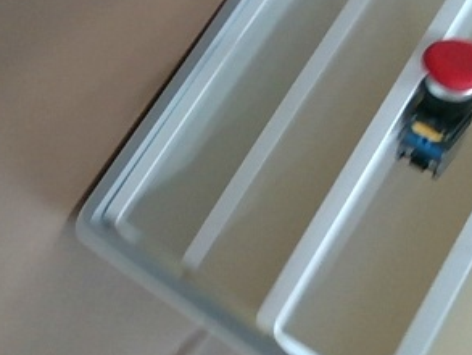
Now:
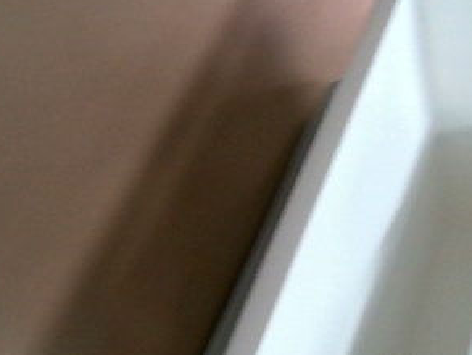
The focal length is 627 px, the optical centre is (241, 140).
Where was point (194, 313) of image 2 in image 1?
[107, 107]
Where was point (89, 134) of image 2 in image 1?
out of view
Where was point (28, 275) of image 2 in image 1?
out of view
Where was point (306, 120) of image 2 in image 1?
out of view
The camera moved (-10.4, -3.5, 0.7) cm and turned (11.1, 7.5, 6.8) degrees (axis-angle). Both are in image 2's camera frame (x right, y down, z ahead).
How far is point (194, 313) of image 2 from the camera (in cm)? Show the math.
Same point in image 1: (107, 107)
Lens distortion: small
Corrected for the turn = (107, 107) rotated by (-11.1, -7.5, -6.8) degrees = (20, 252)
Disparity in x = 20 - 194 = -174 px
Pixels from centre = 20 - 241 = -221 px
Depth = (focal length * move right - pixels from centre * move ahead) / disparity = (627 * (-10.4) - (-221) * 0.7) / (-174) = (-6520.8 - (-154.7)) / (-174) = -6366.1 / (-174) = 36.6 cm
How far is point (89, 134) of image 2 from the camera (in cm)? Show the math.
Same point in image 1: out of view, so can't triangulate
Estimated depth: about 25.6 cm
